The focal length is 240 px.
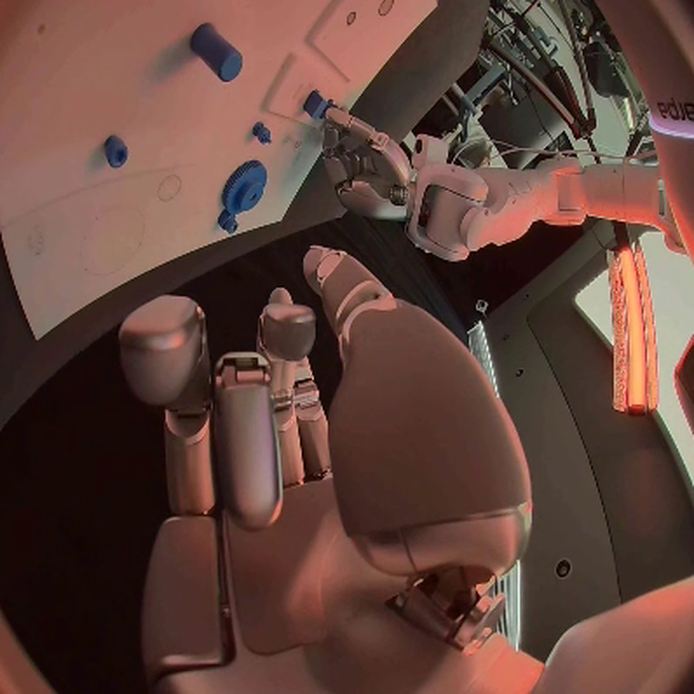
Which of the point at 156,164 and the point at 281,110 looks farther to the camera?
the point at 281,110

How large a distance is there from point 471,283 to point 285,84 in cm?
314.0

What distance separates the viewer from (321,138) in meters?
0.304

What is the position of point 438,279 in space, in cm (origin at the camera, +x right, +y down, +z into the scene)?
(111.7, -65.1, 270.7)

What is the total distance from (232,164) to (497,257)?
320.9 centimetres

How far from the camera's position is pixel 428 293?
7.732 feet

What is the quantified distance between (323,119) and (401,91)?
0.749 ft

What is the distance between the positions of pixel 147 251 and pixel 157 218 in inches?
1.36

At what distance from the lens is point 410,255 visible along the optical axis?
2.289 m

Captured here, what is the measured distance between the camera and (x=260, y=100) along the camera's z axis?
16.5 centimetres

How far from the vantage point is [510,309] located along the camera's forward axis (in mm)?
2523

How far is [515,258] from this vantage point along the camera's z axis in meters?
2.494

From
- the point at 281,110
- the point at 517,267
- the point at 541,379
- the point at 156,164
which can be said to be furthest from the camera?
the point at 517,267

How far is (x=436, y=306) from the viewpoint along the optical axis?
8.064ft

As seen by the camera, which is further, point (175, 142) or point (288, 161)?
point (288, 161)

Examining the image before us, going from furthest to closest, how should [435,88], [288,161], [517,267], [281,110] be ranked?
[517,267]
[435,88]
[288,161]
[281,110]

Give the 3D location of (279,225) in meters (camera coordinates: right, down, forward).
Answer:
(-0.141, -0.204, 0.459)

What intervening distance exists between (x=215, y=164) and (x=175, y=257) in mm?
107

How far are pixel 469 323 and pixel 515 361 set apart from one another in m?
0.974

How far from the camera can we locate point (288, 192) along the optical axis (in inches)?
14.37

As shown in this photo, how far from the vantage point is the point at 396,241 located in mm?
2157

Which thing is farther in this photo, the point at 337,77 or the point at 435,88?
the point at 435,88

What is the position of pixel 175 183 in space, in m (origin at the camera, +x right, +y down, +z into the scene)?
(-0.155, -0.117, 0.159)
